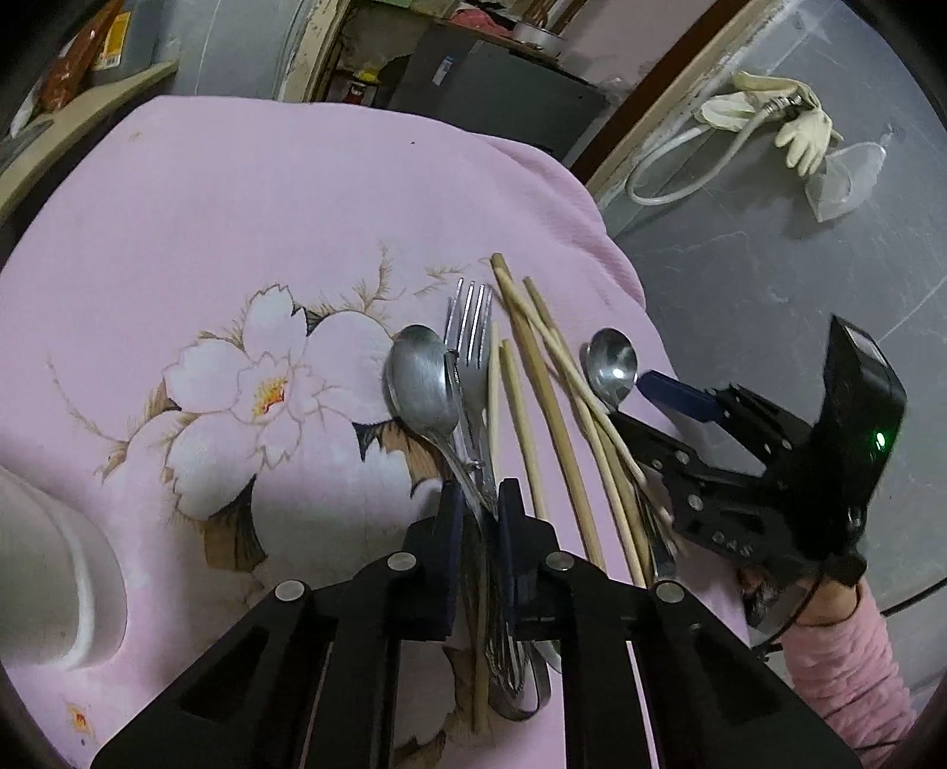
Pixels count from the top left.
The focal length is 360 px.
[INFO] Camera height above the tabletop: 12.0 centimetres
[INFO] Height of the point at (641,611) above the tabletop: 6.6 centimetres
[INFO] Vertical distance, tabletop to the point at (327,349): 0.0 centimetres
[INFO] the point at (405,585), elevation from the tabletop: 3.8 centimetres
